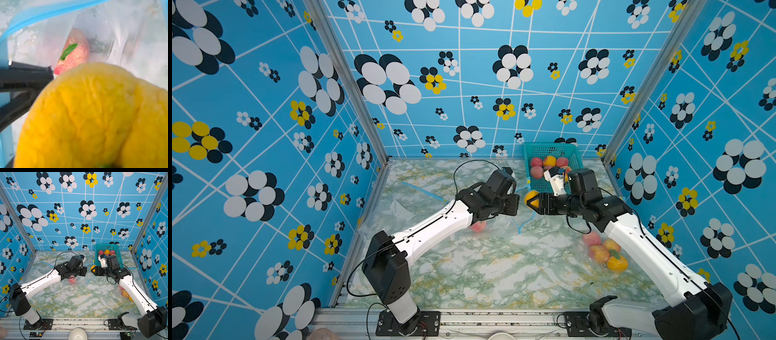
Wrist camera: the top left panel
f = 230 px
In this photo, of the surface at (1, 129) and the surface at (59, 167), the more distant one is the surface at (1, 129).
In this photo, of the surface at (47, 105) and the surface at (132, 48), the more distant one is the surface at (132, 48).
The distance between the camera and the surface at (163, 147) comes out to 6.9 centimeters.
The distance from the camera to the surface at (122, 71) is 7.8 centimeters.
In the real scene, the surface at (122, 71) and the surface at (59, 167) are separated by 3.3 centimeters, point to point.
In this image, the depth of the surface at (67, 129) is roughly 7.1 centimeters.
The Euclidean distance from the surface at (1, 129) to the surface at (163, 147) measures 11.2 centimeters.
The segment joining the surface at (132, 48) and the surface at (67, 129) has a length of 28.8 centimeters.
